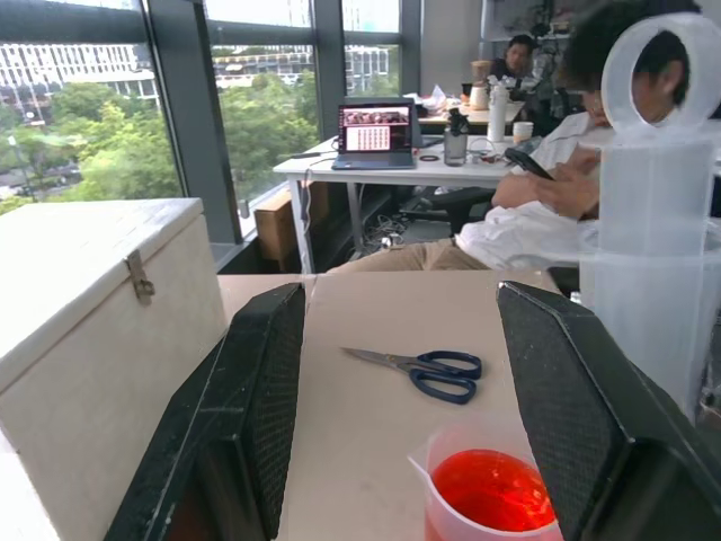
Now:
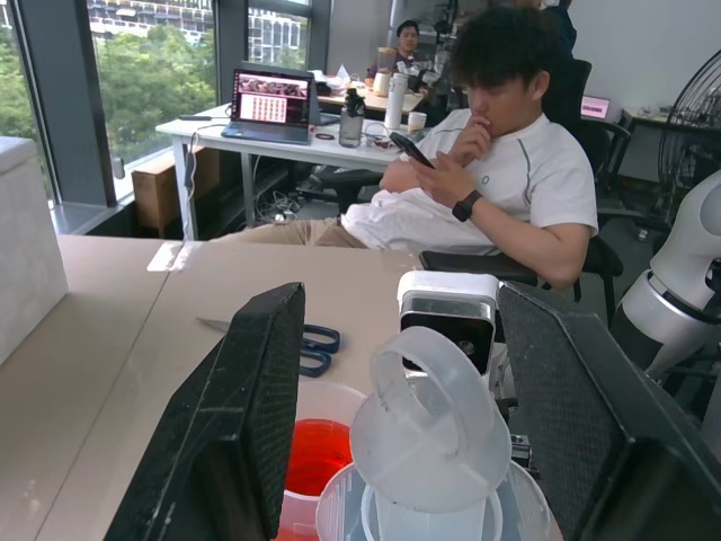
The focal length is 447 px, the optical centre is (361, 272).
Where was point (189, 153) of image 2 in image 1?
[304, 189]
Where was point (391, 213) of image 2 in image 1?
[509, 230]
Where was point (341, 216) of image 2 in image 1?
[456, 237]
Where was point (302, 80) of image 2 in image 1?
[403, 106]
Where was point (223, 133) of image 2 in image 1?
[333, 166]
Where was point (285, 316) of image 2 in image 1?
on the gripper
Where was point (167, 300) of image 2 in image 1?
[312, 331]
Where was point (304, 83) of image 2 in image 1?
[405, 109]
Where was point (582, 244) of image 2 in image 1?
out of view
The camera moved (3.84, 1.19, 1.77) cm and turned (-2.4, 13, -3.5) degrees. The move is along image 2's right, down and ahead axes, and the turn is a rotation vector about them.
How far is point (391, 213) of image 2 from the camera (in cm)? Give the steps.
Same point in image 1: (509, 230)
Lens distortion: small
Corrected for the turn = (509, 230) rotated by (2.4, -13, 3.5) degrees = (406, 219)
Disparity in x = 406 - 391 = 15 px
Pixels from centre = 406 - 361 = 45 px
Depth = (focal length * move right - pixels from centre * move ahead) / disparity = (447 * 3.84 - 45 * 1.77) / 15 = (1716.48 - 79.65) / 15 = 1636.83 / 15 = 109.1 cm
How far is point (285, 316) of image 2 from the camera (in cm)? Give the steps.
Same point in image 1: it moves with the camera, so can't triangulate
Depth by eye: about 8.4 cm
